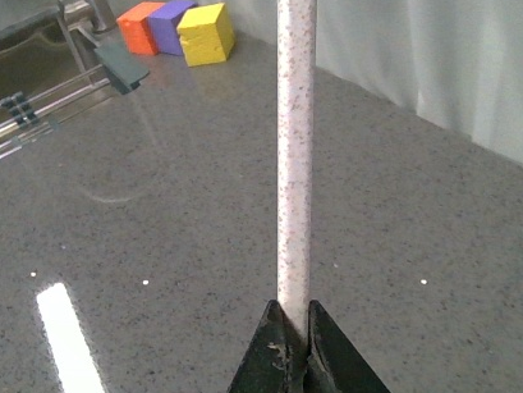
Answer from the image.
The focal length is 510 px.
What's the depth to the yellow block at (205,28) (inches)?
It's roughly 26.8 inches from the lens.
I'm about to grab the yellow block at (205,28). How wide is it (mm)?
It's about 74 millimeters across.
